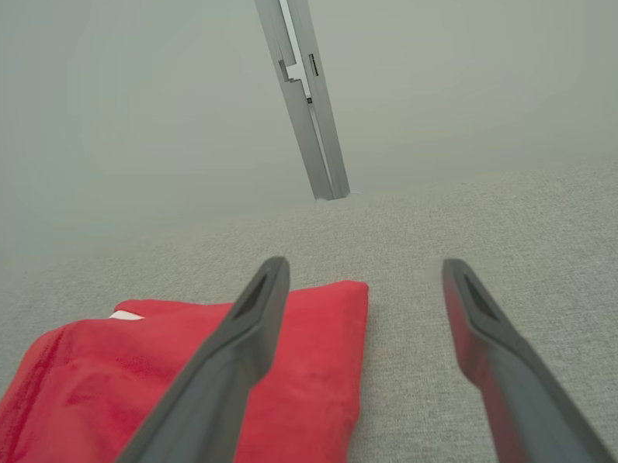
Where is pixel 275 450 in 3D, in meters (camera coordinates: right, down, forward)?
(-0.015, 0.099, 0.172)

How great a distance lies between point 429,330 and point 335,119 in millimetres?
533

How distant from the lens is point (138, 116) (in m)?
0.756

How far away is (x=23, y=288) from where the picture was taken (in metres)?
0.462

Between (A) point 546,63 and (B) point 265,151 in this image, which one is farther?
(B) point 265,151

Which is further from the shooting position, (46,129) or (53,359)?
(46,129)

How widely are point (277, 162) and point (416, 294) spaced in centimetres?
54.0

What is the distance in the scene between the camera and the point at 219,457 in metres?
0.065

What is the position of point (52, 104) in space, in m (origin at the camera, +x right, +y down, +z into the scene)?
(-0.483, -0.241, 0.772)

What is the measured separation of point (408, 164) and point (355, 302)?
0.526m

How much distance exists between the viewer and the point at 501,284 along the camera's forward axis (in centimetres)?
25.2

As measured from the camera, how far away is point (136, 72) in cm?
71.3

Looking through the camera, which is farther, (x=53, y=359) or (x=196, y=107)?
(x=196, y=107)

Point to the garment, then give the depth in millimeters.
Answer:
(126, 399), 215 millimeters

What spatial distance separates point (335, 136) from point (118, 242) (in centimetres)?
39.9

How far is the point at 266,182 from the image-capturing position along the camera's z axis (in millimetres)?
783

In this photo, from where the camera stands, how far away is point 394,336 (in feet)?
0.785

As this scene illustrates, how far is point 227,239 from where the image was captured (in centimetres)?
42.5
